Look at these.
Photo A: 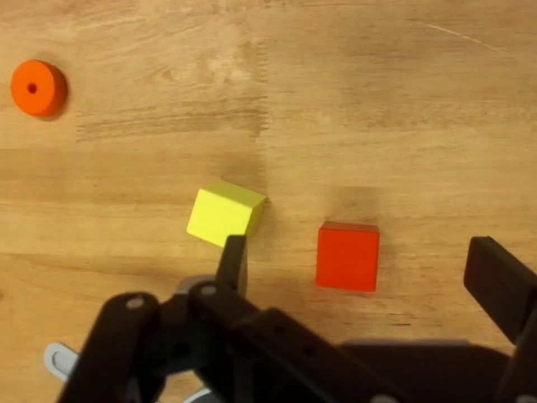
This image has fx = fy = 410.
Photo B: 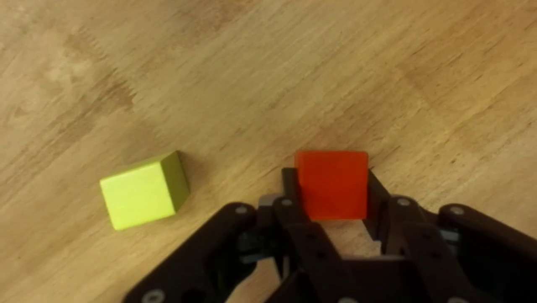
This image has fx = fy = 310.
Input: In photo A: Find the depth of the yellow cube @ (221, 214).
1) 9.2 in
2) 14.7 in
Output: 1) 9.2 in
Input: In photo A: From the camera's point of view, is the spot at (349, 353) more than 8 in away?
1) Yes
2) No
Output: 2) No
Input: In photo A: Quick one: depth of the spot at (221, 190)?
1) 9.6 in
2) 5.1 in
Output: 1) 9.6 in
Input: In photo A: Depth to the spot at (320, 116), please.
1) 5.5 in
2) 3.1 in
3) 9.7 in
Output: 3) 9.7 in
